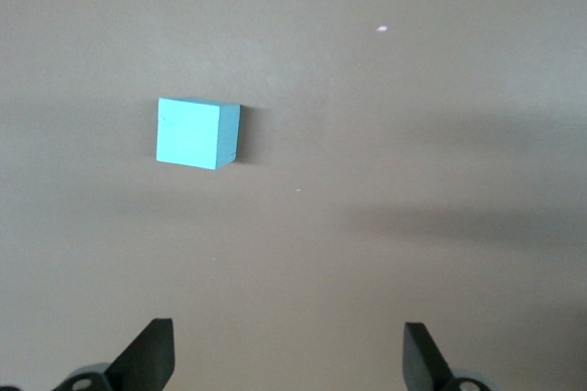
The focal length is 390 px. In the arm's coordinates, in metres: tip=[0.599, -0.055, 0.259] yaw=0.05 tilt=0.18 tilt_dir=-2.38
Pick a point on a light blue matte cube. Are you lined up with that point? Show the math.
Light blue matte cube: pixel (197, 129)
Spot straight below the gripper: (337, 203)
Gap right in the picture ≈ -0.122 m
Gap up in the picture ≈ 0.082 m
Picture right, in the arm's axes = (cos(yaw), sin(yaw)) = (cos(0.05), sin(0.05)) = (0.999, 0.050)
Picture up, in the arm's axes = (-sin(yaw), cos(yaw)) = (-0.050, 0.999)
Move = gap right × picture right + gap up × picture up = -0.122 × (0.999, 0.050) + 0.082 × (-0.050, 0.999) = (-0.126, 0.076) m
Target = tip + move = (0.599, -0.055) + (-0.126, 0.076) = (0.473, 0.021) m
Distance to move = √((-0.126)² + 0.076²) = 0.147 m
Lined up (within 0.02 m)? 0.147 ≥ 0.02, so no
